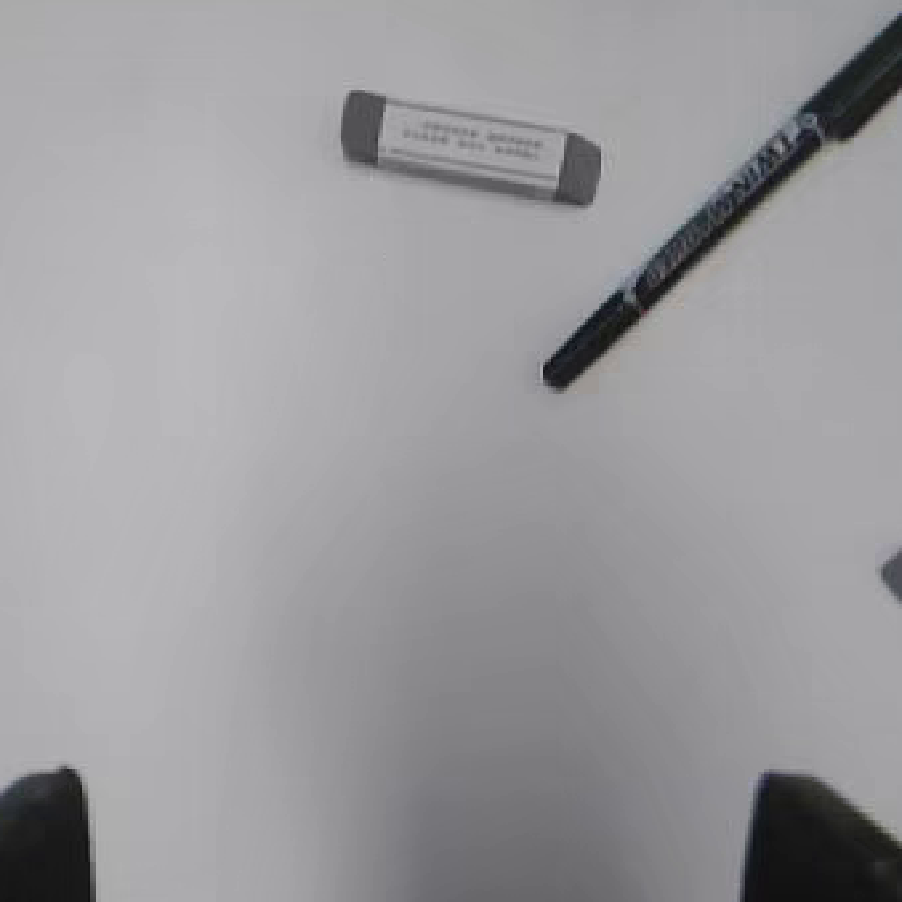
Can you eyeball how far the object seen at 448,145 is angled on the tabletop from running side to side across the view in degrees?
11

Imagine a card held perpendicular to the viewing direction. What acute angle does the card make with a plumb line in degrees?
84

